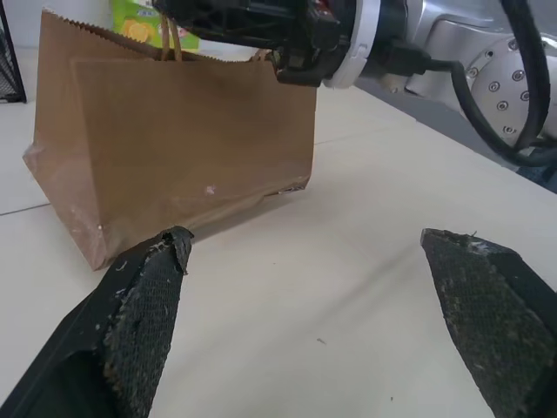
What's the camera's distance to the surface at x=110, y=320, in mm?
Approximately 59 millimeters.
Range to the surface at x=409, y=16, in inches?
Approximately 7.5 inches.
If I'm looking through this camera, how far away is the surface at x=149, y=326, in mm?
Approximately 72 millimeters.
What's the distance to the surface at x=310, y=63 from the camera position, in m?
Approximately 0.176 meters.
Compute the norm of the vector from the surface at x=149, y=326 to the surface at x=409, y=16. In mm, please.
Approximately 205 millimeters.
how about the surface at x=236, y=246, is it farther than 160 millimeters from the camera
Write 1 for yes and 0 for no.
1
